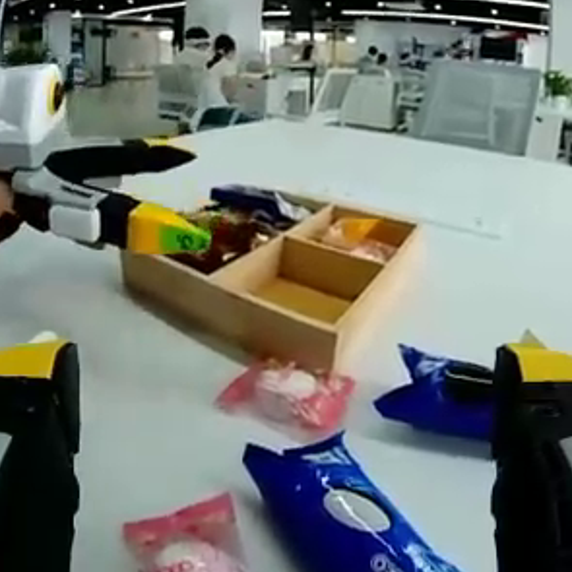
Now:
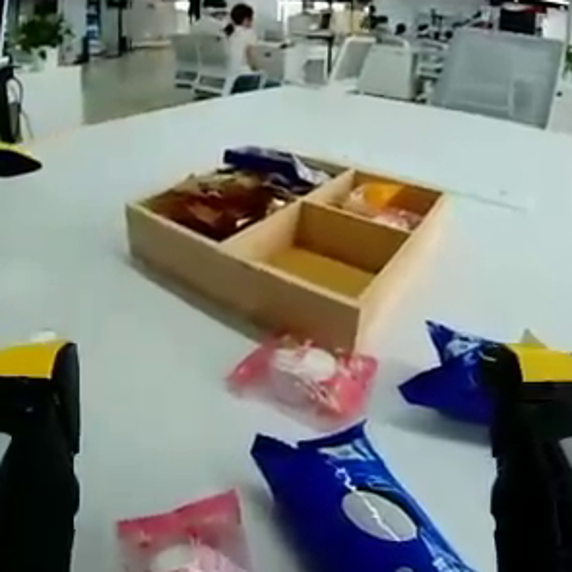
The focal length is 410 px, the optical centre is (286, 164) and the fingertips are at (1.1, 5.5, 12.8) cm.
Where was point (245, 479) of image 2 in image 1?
[237, 486]
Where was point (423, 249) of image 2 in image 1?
[397, 278]
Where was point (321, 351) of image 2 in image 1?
[303, 372]
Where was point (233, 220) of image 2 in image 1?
[220, 254]
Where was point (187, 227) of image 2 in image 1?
[177, 261]
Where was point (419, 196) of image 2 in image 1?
[395, 229]
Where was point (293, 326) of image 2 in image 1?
[277, 350]
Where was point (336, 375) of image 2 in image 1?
[317, 393]
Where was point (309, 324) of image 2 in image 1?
[291, 349]
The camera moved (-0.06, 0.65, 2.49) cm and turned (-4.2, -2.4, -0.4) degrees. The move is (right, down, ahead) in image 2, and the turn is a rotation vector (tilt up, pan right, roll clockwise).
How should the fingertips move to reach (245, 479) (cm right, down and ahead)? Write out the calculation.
In image 1: (237, 486)
Lens distortion: too large to triangulate
Estimated depth ≈ 14.3 cm
Right of the camera ≈ -1.9 cm
Down from the camera ≈ 14.2 cm
From the fingertips = (right, down, depth) - fingertips = (-1.9, 14.2, 14.3) - (1.1, 5.5, 12.8) = (-3.0, 8.7, 1.5) cm
Would the fingertips close on that exact spot? no
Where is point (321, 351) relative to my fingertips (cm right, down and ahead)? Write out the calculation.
In image 1: (303, 372)
Lens distortion: too large to triangulate
Estimated depth ≈ 20.6 cm
Right of the camera ≈ 1.9 cm
Down from the camera ≈ 10.2 cm
From the fingertips = (right, down, depth) - fingertips = (1.9, 10.2, 20.6) - (1.1, 5.5, 12.8) = (0.8, 4.7, 7.8) cm
Would the fingertips close on that exact spot? no
